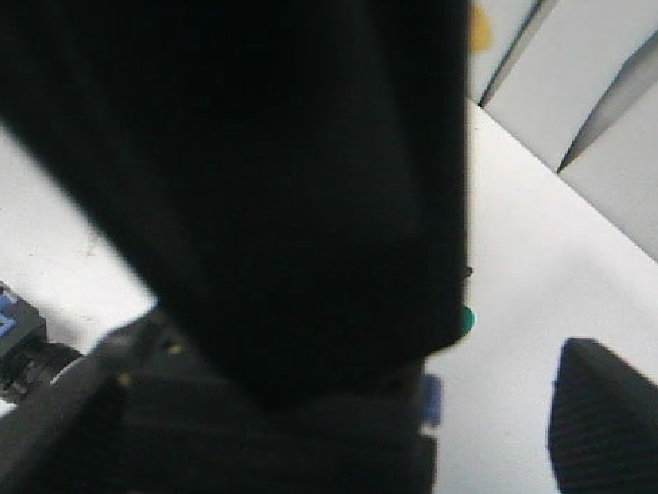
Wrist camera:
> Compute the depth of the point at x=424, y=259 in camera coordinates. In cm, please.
~7 centimetres.
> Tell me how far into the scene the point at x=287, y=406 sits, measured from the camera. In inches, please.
~4 inches.
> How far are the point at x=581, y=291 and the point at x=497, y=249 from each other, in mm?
~65 millimetres.
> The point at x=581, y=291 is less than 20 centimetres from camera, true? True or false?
False.
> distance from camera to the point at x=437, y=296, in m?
~0.08 metres.
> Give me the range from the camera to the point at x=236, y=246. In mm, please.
~67 millimetres.
